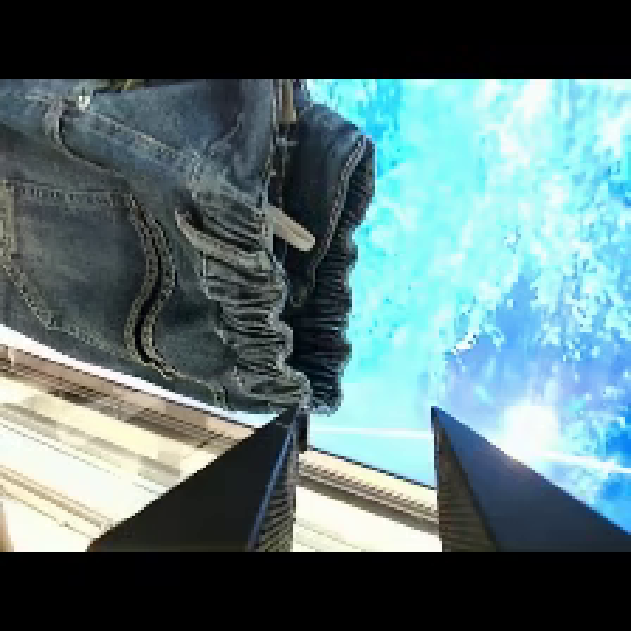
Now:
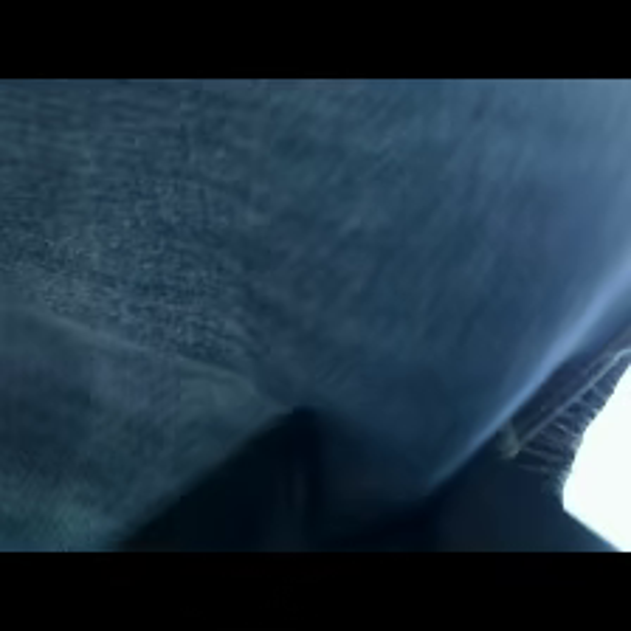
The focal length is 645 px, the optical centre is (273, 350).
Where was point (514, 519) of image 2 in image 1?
on the gripper
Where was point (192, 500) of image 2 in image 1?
on the gripper
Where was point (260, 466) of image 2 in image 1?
on the gripper
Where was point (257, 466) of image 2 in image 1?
on the gripper
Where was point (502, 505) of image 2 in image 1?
on the gripper
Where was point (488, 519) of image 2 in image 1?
on the gripper
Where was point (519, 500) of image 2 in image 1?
on the gripper
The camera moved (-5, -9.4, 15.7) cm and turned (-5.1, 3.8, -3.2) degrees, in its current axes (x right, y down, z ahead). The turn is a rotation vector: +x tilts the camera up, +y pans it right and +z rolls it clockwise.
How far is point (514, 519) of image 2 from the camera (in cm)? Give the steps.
In image 1: it moves with the camera, so can't triangulate
Depth ≈ 10.6 cm
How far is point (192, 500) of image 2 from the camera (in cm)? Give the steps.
In image 1: it moves with the camera, so can't triangulate
Depth ≈ 11.2 cm
